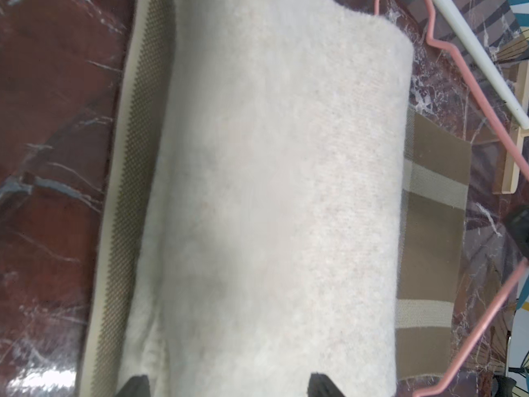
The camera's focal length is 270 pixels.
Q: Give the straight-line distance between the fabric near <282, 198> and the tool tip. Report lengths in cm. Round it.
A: From the fingertips, the distance to the fabric near <282, 198> comes to 10 cm.
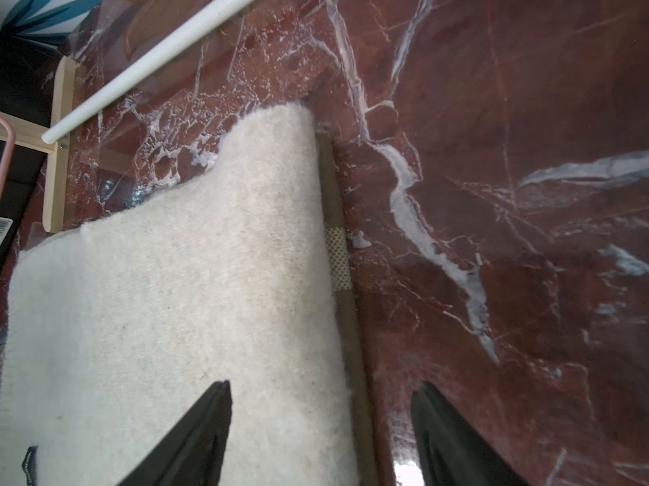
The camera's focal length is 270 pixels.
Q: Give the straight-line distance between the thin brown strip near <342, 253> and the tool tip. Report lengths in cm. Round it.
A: From the fingertips, the distance to the thin brown strip near <342, 253> comes to 7 cm.
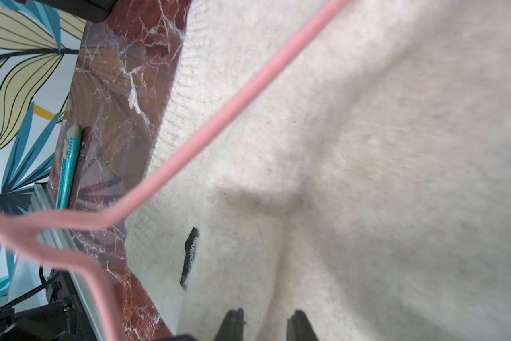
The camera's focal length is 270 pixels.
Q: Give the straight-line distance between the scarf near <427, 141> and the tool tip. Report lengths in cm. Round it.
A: From the fingertips, the distance to the scarf near <427, 141> comes to 9 cm.
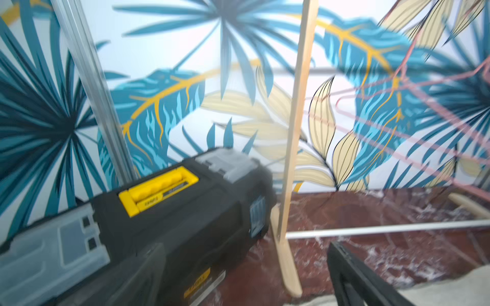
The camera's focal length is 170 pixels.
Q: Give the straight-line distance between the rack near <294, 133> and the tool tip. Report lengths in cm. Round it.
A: From the fingertips, the distance to the rack near <294, 133> comes to 23 cm.
